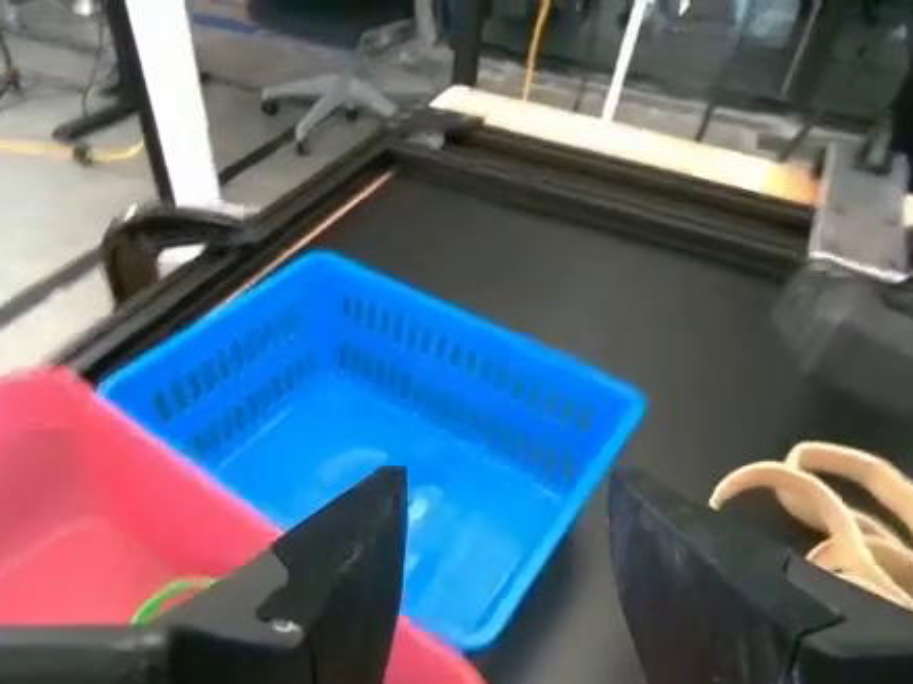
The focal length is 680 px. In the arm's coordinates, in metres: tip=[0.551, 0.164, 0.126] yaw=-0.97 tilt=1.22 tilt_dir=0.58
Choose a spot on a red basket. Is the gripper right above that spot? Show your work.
Red basket: pixel (9, 489)
Going straight down, the gripper lands at: (483, 674)
Error right in the image ≈ -0.152 m
Error up in the image ≈ 0.074 m
Image right, in the arm's axes = (cos(yaw), sin(yaw)) = (cos(-0.97), sin(-0.97)) = (0.565, -0.825)
Image up, in the arm's axes = (-sin(yaw), cos(yaw)) = (0.825, 0.565)
Move = error right · image right + error up · image up = -0.152 · (0.565, -0.825) + 0.074 · (0.825, 0.565) = (-0.025, 0.167) m
Target = tip + move = (0.551, 0.164) + (-0.025, 0.167) = (0.526, 0.331) m
Distance to move = √((-0.025)² + 0.167²) = 0.169 m
Lined up (within 0.02 m)? 0.169 ≥ 0.02, so no
